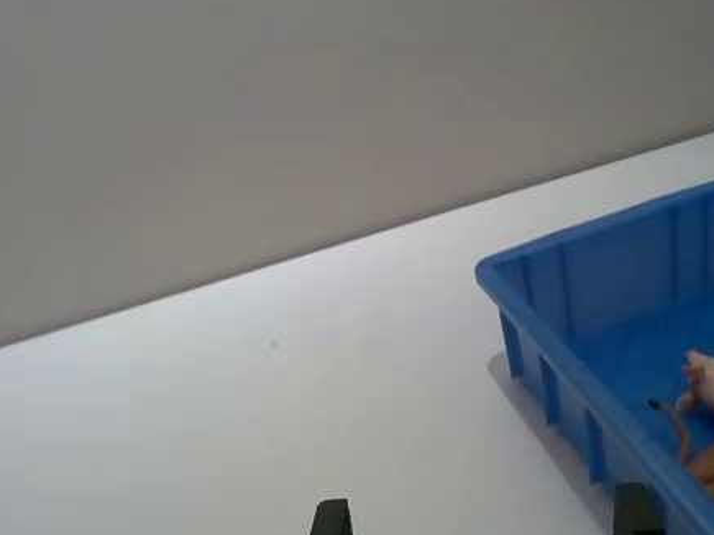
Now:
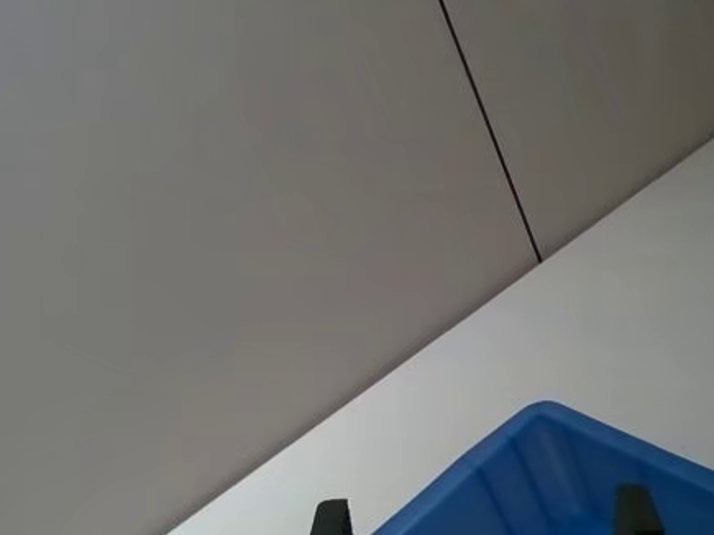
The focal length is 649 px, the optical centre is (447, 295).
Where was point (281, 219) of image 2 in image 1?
[536, 1]
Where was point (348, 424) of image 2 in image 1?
[533, 198]
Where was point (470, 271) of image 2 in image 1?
[674, 109]
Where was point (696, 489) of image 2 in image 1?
out of view
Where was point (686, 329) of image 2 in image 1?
out of view
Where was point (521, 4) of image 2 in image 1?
out of view
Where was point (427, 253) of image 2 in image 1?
[644, 78]
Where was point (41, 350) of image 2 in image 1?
[328, 47]
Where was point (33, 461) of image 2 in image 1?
[296, 136]
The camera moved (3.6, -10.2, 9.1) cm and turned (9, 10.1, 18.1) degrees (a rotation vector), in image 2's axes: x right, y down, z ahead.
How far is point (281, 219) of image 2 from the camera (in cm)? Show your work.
Match in image 1: (536, 1)
Lens distortion: small
With the camera's turn undone = (536, 1) rotated by (-9, -10.1, -18.1) degrees = (346, 120)
Parallax in y = 120 - 219 = -99 px
Pixels from centre = 120 - 295 = -175 px
Depth = (focal length × move down - pixels from centre × move ahead) / parallax = (649 × (-10.2) - (-175) × 9.1) / (-99) = (-6619.8 - (-1592.5)) / (-99) = -5027.3 / (-99) = 50.8 cm
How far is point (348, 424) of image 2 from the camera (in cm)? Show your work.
Match in image 1: (533, 198)
Lens distortion: small
With the camera's turn undone = (533, 198) rotated by (-9, -10.1, -18.1) degrees = (401, 296)
Parallax in y = 296 - 424 = -128 px
Pixels from centre = 296 - 295 = 1 px
Depth = (focal length × move down - pixels from centre × move ahead) / parallax = (649 × (-10.2) - 1 × 9.1) / (-128) = (-6619.8 - 9.1) / (-128) = -6628.9 / (-128) = 51.8 cm
